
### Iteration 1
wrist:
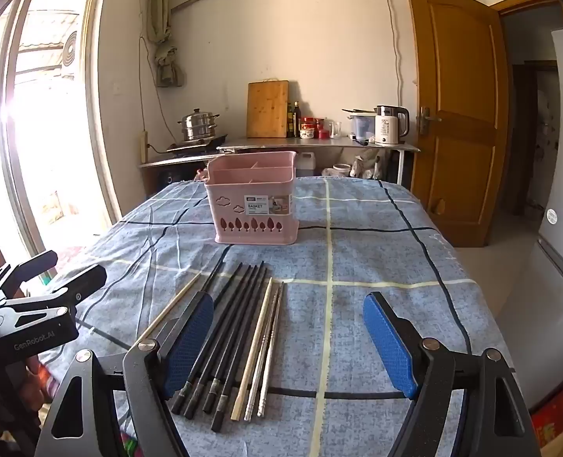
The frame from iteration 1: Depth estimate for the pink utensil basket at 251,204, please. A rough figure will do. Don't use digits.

fifteen inches


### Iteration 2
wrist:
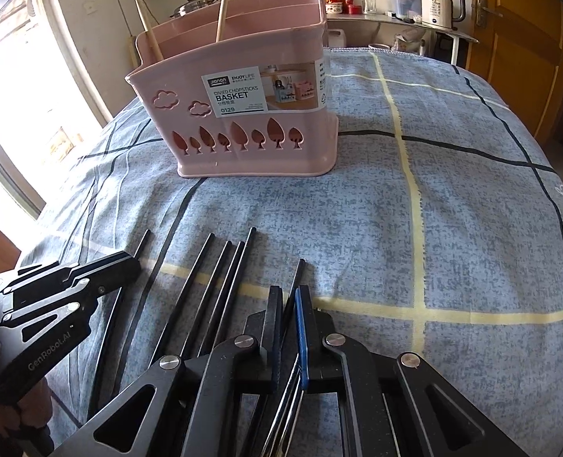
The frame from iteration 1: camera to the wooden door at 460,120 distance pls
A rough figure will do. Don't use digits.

forty-three inches

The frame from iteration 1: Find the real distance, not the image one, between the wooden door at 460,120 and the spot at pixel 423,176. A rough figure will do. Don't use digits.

nineteen inches


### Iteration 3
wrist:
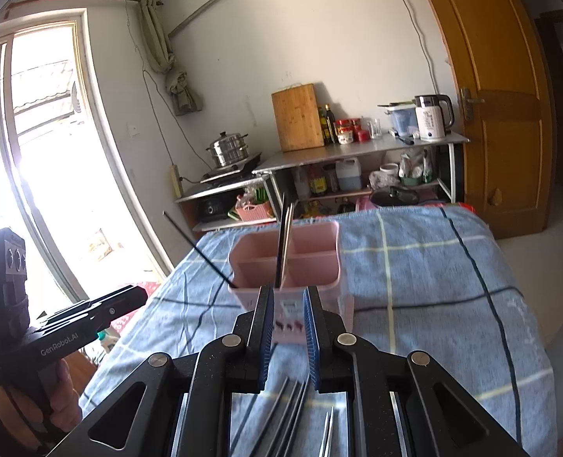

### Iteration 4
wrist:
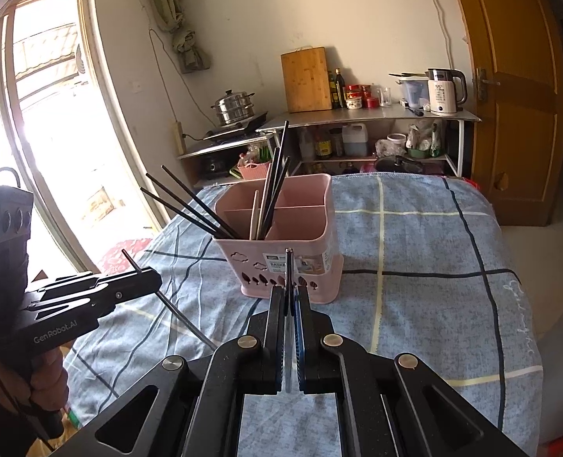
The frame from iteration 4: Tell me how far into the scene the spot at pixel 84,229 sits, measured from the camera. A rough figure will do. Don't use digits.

one hundred twelve inches

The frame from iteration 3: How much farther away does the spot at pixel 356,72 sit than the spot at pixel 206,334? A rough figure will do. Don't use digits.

thirty-five inches


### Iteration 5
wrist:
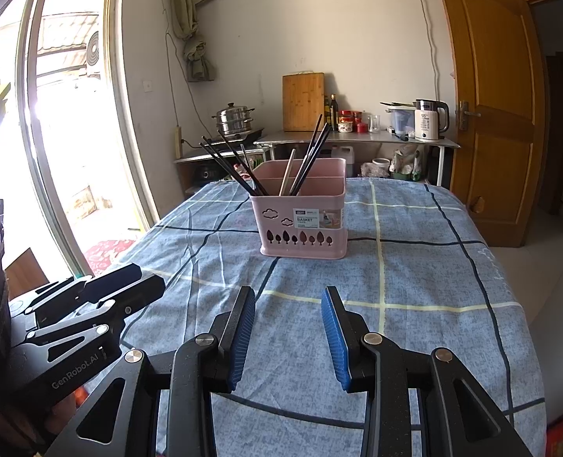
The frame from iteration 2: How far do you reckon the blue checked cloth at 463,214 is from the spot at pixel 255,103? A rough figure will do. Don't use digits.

six inches

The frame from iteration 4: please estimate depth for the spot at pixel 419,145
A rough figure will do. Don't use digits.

forty-nine inches

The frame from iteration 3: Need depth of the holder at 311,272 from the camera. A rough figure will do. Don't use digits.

twelve inches

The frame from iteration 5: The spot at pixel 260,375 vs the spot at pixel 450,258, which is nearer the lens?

the spot at pixel 260,375

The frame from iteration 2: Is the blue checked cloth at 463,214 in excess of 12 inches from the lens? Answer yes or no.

no

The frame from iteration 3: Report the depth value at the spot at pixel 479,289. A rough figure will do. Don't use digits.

ten inches

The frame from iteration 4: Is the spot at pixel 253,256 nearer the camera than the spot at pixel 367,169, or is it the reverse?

the spot at pixel 253,256

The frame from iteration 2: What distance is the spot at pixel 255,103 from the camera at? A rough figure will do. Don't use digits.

five inches

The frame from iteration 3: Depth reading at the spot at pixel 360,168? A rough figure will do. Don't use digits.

fifty-eight inches

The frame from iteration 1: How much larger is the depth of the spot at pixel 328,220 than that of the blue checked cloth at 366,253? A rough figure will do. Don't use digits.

five inches

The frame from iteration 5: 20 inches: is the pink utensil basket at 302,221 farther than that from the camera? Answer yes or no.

no

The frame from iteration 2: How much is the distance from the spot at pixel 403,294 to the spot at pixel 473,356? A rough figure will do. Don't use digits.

two inches

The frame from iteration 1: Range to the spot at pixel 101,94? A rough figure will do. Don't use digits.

forty inches

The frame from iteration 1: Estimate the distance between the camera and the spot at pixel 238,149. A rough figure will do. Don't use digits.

fifty-five inches

